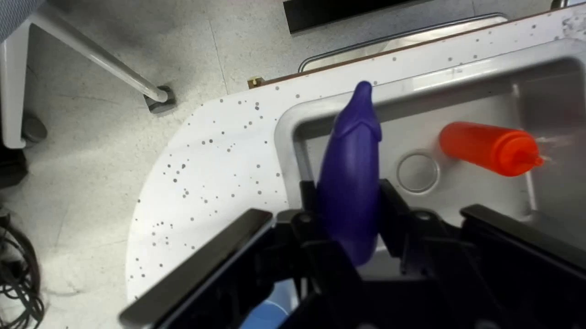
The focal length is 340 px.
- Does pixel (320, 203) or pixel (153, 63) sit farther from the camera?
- pixel (153, 63)
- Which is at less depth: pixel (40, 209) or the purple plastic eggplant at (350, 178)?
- the purple plastic eggplant at (350, 178)
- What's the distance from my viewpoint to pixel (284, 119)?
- 260 millimeters
